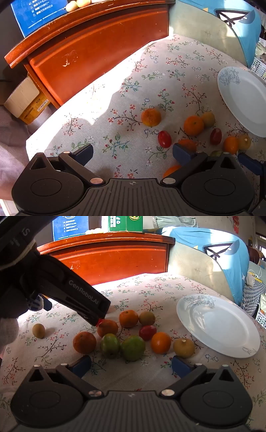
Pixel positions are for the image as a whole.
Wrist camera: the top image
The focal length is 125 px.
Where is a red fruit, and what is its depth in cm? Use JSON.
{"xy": [164, 139], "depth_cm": 17.2}
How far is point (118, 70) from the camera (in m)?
0.29
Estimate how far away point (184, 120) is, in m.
0.20
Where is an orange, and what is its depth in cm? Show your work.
Pixel: (151, 116)
Opposite edges: (140, 117), (161, 117)
Size in the image = 161 - 140 = 21 px
Real size ≈ 3.2 cm
Depth = focal length · real size / size in the image = 125 · 3.2 / 21 = 19.0 cm
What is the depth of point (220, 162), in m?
0.07
